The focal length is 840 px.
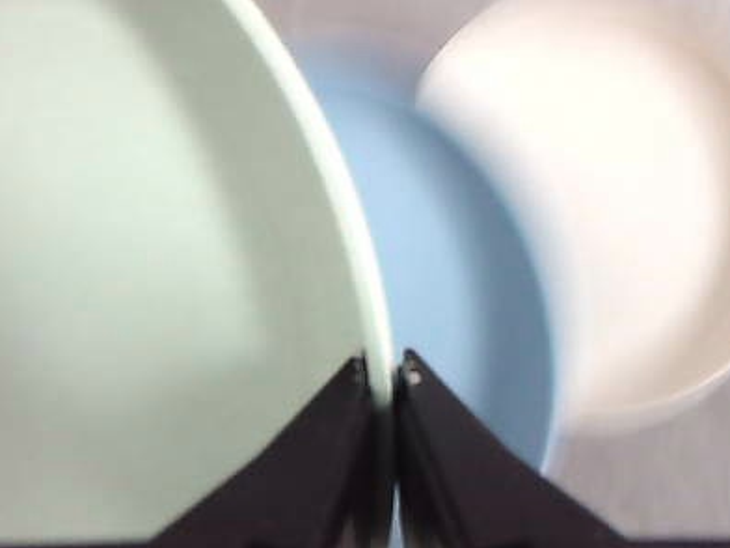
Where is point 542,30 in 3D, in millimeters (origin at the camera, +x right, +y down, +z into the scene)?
(87, -120, 407)

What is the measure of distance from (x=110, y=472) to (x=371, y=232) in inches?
6.52

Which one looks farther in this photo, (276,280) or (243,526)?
(276,280)

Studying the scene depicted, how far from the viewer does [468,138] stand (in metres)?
0.282

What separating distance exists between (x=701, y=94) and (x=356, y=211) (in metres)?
0.307

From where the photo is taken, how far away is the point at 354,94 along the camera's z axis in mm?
306

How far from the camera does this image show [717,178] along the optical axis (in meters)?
0.389

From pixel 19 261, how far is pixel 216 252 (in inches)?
1.78

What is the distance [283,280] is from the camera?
0.505 ft

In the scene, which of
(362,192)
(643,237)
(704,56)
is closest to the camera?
(362,192)

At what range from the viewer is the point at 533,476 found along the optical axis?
0.092 m

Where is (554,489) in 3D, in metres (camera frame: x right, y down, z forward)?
(0.020, 0.022, 0.090)

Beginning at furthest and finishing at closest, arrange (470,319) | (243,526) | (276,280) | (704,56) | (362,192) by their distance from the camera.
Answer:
(704,56) > (362,192) > (470,319) > (276,280) > (243,526)

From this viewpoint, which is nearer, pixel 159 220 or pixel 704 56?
pixel 159 220

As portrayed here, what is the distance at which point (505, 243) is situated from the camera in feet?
0.930

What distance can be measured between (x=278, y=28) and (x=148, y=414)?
0.392m

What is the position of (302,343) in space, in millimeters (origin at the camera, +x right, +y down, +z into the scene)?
(-11, 12, 153)

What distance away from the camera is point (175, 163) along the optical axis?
0.161 metres

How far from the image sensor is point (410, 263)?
0.314 m

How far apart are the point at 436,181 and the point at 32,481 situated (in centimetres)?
17.1

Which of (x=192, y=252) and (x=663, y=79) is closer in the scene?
(x=192, y=252)

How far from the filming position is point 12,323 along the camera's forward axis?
179 millimetres

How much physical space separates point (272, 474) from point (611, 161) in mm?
355
